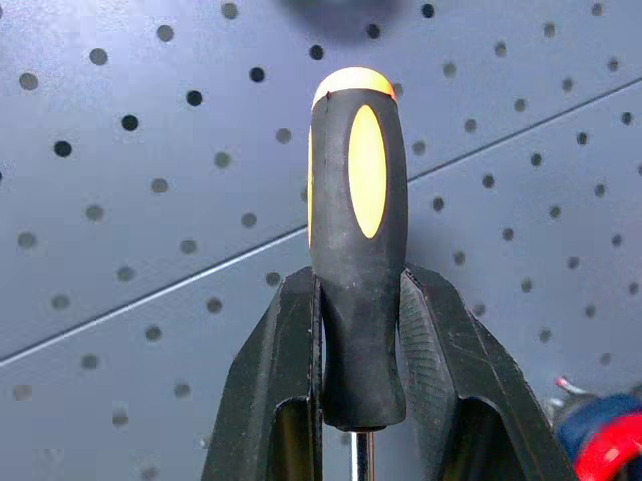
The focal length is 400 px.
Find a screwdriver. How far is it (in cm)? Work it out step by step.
Location: (357, 184)
Opposite edges: (315, 274), (400, 274)
Size in the image = 400 - 315 = 85 px
Real size: about 2.0 cm
Distance from the camera = focal length * real size / size in the image = 400 * 2.0 / 85 = 9.4 cm
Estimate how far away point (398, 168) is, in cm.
9.6
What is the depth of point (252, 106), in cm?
17.0
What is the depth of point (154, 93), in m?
0.164
